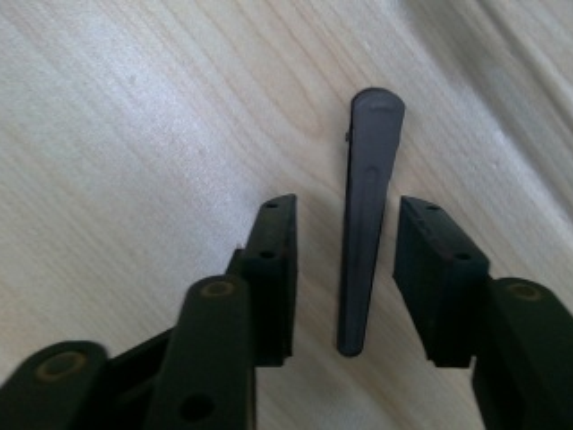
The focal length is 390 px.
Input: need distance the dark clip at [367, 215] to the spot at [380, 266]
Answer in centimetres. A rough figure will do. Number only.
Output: 2
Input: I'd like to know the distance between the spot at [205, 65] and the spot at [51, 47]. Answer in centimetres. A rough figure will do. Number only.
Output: 4
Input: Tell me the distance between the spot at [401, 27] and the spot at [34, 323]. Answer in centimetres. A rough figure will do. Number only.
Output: 14
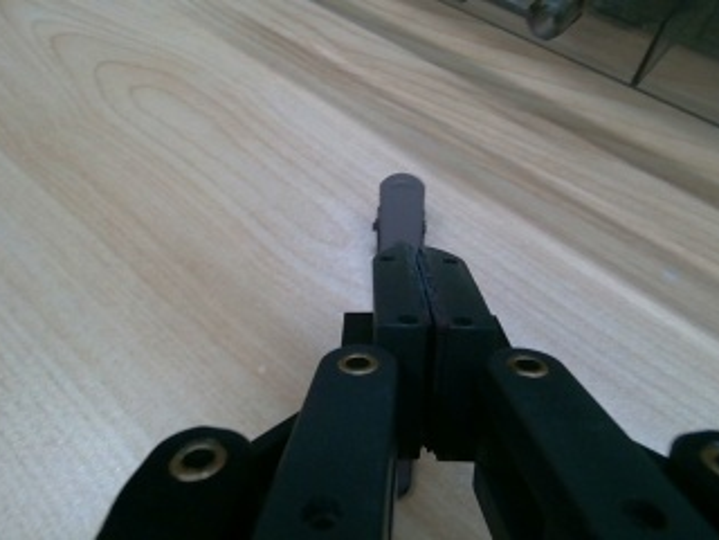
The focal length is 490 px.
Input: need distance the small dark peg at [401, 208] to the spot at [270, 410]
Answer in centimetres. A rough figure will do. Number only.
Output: 5
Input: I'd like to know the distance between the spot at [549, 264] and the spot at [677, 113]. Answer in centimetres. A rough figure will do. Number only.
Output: 8
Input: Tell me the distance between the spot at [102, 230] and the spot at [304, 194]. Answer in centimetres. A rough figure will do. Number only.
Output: 6
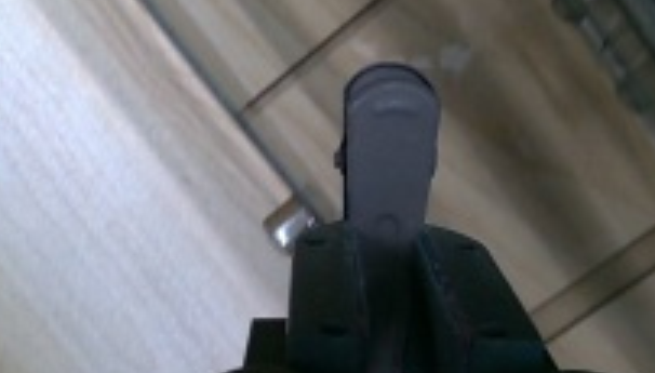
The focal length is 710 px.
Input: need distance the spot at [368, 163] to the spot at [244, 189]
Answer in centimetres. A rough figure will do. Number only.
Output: 9
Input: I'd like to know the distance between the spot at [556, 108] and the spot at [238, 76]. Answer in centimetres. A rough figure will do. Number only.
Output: 8
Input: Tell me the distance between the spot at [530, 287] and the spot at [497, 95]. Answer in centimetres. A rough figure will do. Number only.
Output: 5
